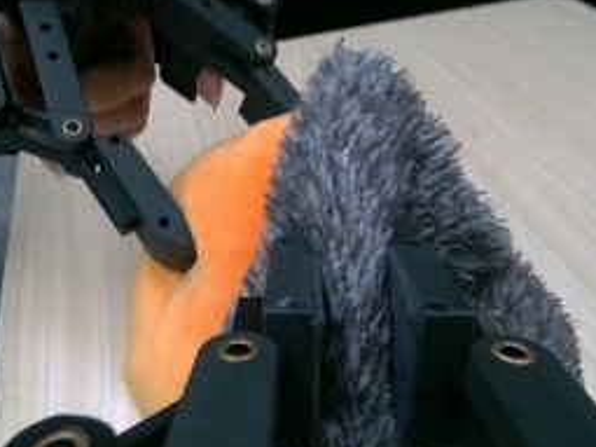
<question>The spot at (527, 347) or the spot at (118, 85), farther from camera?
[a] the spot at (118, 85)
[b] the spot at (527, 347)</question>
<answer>a</answer>
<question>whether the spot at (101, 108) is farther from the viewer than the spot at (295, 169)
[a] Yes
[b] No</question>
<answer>a</answer>
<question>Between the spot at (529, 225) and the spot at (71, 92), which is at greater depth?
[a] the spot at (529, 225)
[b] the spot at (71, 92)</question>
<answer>a</answer>
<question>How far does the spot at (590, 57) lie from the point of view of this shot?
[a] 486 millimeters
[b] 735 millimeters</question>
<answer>a</answer>
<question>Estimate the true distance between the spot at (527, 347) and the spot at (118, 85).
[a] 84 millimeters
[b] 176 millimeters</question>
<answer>b</answer>
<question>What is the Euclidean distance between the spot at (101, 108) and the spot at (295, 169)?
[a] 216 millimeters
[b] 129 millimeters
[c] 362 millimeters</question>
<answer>b</answer>
